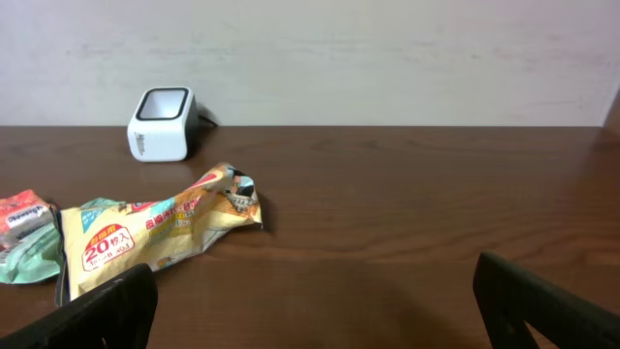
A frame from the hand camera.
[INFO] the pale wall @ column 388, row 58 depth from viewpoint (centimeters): 54.2
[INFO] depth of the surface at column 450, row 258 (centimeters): 31.5
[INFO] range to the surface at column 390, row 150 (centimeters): 51.4
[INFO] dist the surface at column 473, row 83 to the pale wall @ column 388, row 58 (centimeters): 16.4
